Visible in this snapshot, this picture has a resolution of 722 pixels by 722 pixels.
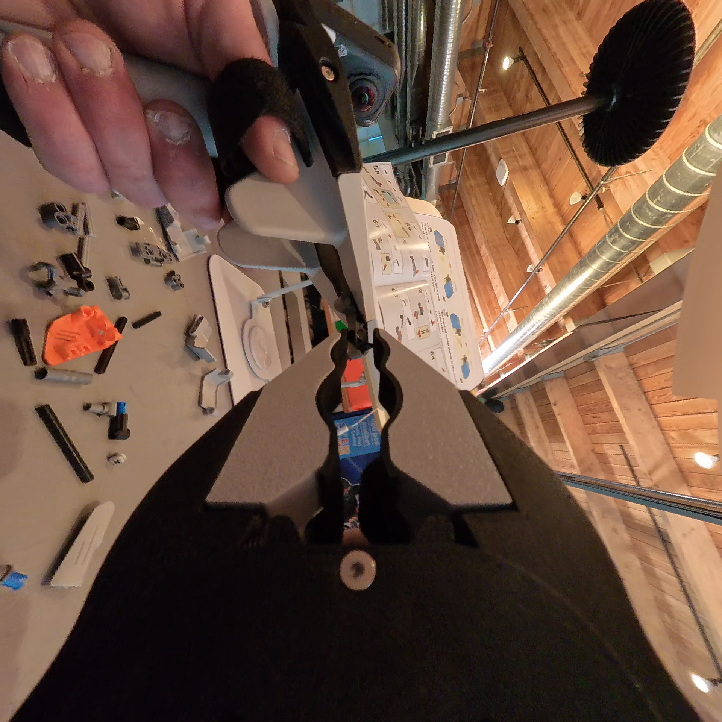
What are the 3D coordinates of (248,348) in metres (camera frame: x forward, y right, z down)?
(0.388, -0.144, -0.016)

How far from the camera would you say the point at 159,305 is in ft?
0.837

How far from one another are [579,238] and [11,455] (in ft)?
14.765

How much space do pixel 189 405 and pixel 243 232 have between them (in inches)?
7.13

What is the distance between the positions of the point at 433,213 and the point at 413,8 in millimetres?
6395

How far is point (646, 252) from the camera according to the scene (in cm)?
245.8

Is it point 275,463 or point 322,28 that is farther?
point 322,28

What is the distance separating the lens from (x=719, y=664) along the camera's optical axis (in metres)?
2.740

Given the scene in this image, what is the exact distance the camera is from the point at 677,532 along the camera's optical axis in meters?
2.793

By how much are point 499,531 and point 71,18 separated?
0.204 meters

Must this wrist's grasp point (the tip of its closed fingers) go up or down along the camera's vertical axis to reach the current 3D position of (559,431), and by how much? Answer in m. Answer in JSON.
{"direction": "down", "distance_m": 1.089}

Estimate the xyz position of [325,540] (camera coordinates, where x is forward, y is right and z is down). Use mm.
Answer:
(346, -40, 205)

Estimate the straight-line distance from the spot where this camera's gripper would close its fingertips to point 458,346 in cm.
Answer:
36.8

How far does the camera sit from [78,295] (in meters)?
0.179

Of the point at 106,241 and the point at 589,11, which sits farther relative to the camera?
the point at 589,11

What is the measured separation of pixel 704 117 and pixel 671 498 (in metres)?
2.872

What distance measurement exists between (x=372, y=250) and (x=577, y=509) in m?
0.329

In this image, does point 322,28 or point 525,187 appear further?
point 525,187

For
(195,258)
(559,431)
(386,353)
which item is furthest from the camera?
(559,431)

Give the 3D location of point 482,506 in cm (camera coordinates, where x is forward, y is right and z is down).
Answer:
(6.3, 2.5, 3.0)

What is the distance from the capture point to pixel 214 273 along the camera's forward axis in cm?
35.4

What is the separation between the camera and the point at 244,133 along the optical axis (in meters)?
0.109

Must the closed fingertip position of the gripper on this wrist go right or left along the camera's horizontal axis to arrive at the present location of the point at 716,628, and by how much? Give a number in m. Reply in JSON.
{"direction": "right", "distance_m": 3.027}

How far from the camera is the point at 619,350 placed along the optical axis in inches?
126.29

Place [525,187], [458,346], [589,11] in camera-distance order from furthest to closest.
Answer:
[525,187], [589,11], [458,346]

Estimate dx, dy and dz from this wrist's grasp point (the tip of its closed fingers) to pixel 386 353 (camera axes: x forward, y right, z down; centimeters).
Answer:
(-3.8, 0.9, 1.2)

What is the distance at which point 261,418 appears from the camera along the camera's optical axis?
0.274 feet
